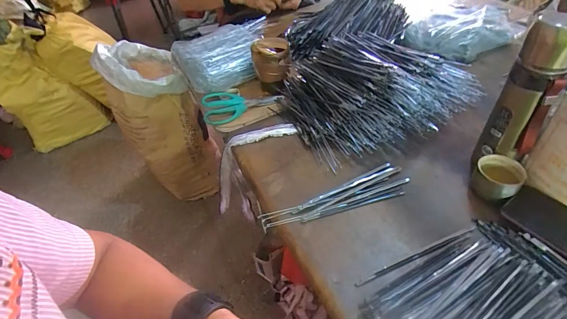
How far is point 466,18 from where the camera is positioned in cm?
83.2

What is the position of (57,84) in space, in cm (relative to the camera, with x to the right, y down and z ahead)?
(-100.5, -33.5, 142.4)

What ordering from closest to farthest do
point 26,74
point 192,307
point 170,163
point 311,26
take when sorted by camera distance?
point 192,307 → point 311,26 → point 170,163 → point 26,74

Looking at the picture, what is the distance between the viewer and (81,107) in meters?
1.499

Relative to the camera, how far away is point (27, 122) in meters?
1.454

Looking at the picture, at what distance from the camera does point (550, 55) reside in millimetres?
400

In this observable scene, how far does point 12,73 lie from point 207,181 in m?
0.964

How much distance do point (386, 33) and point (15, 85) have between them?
1.504 metres

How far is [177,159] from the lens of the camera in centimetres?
117.5

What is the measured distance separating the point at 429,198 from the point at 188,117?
0.825 meters

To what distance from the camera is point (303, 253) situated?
1.534 feet

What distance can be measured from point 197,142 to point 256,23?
0.500 meters

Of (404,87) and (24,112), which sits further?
(24,112)

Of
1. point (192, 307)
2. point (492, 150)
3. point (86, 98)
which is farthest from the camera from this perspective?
point (86, 98)

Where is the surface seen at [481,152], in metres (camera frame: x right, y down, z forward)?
(0.321, -0.012, 0.523)

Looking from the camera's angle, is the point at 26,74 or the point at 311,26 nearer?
the point at 311,26

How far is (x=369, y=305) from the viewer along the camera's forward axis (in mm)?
398

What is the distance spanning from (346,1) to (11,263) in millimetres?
907

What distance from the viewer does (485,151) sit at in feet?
1.707

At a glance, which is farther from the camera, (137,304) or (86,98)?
(86,98)

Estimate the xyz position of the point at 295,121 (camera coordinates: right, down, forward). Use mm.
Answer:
(25, -78, 660)

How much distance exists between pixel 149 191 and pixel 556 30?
4.591ft

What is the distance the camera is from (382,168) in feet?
1.831
